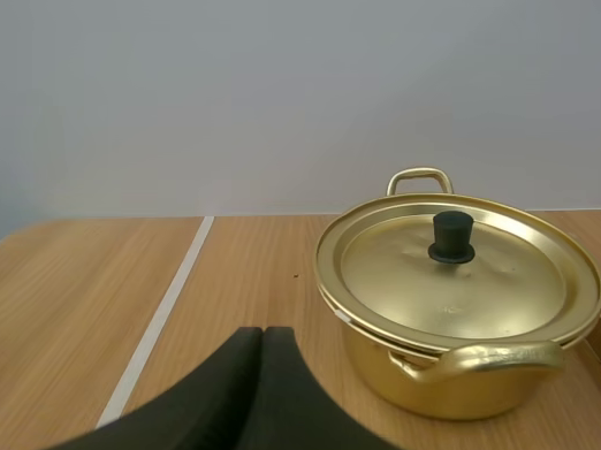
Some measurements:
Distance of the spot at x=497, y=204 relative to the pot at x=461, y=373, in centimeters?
15.8 cm.
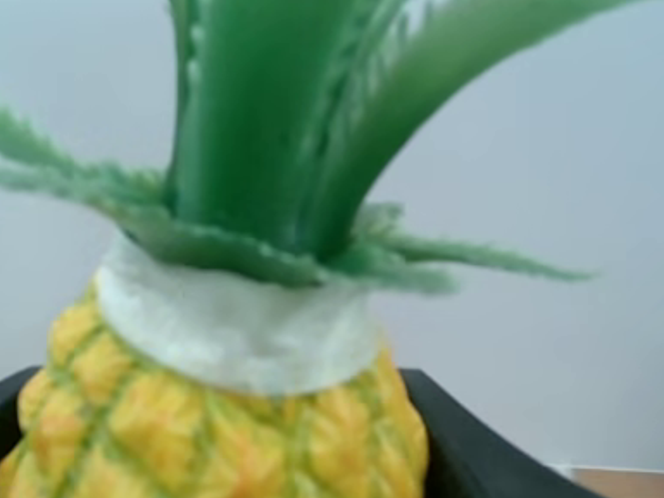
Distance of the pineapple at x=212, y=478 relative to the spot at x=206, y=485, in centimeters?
0.1 cm.
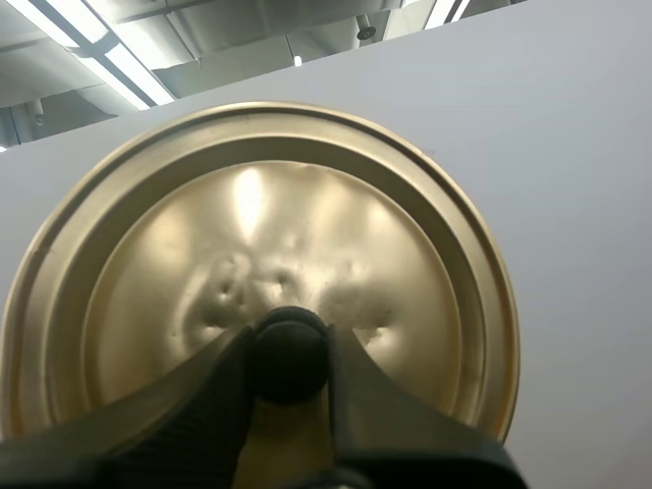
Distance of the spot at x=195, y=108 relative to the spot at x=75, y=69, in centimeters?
311.8 cm.
